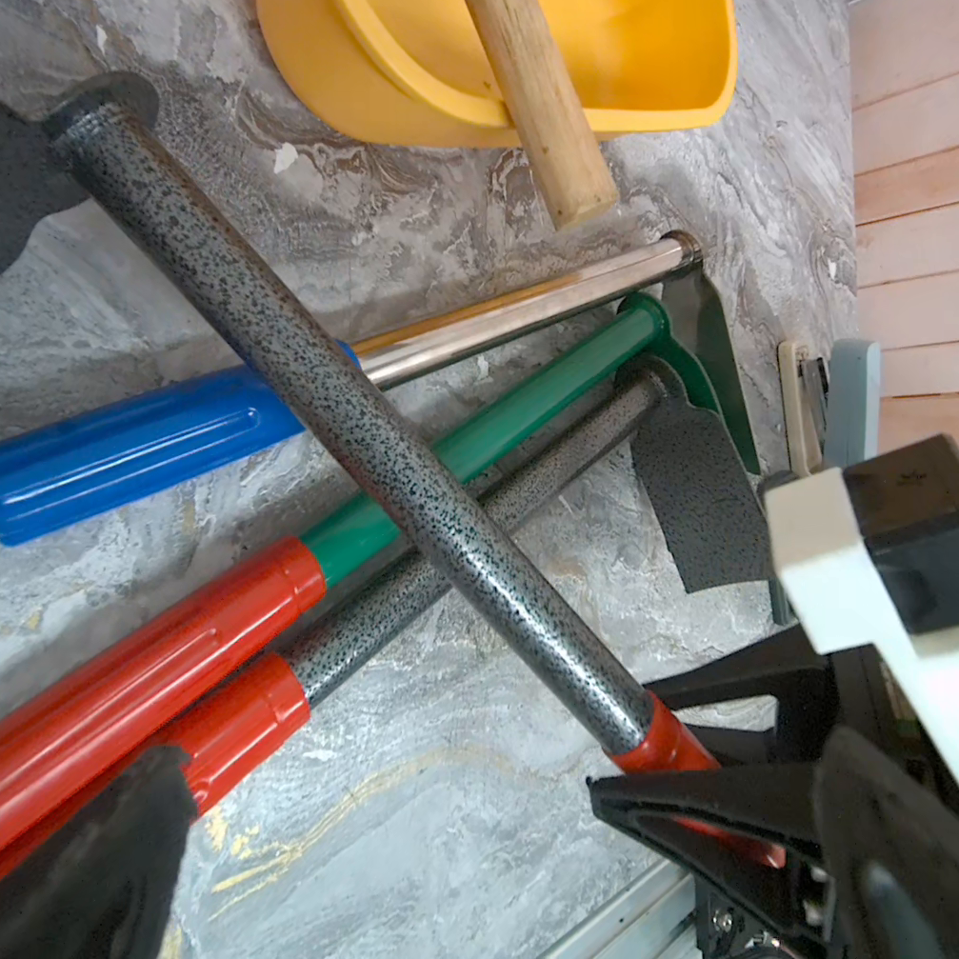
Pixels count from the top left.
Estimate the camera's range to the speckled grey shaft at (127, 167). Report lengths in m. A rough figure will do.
Close to 0.16 meters.
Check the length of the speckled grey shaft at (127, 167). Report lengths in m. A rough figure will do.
Roughly 0.22 meters at its longest.
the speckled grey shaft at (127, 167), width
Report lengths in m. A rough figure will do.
Probably around 0.02 meters.
